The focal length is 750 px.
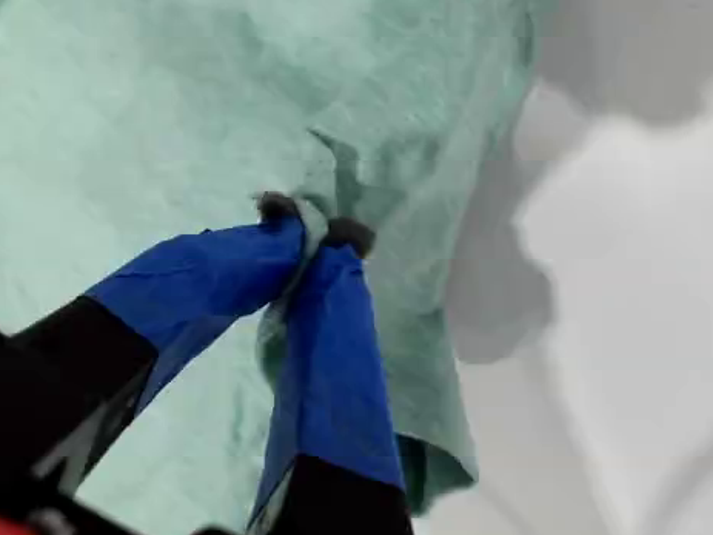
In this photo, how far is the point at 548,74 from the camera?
0.20 meters

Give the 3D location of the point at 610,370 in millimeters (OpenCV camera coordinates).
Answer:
(68, 28, 209)

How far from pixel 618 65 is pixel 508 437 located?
107 mm

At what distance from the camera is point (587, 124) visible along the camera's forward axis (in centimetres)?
20.1

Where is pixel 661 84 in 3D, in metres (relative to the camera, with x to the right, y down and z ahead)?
(0.072, -0.043, 0.190)

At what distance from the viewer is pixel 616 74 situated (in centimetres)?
19.5

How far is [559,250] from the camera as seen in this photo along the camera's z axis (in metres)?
0.21

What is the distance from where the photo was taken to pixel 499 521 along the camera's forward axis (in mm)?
237

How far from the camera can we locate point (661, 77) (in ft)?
0.62

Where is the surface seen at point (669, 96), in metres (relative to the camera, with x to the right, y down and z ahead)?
(0.074, -0.040, 0.190)

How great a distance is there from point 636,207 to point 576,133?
24 mm

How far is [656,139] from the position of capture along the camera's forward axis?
0.19m

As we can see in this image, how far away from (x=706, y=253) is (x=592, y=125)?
0.04 m

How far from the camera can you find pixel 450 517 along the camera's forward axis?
0.804ft

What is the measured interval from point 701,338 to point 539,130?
6.7 cm

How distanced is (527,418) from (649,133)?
85mm

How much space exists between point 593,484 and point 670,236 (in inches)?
2.92

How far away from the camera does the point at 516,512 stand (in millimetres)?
233
